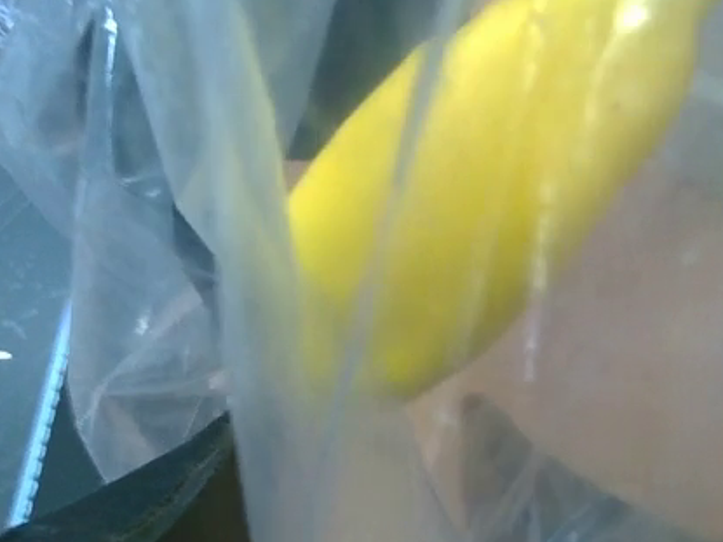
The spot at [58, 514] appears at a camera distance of 82 millimetres.
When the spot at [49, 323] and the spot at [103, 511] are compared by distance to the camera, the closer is the spot at [103, 511].
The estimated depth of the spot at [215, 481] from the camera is 93 millimetres.
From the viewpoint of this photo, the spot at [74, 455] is 378 millimetres away.
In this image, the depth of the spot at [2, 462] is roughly 393 millimetres.
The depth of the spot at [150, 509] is 82 millimetres.
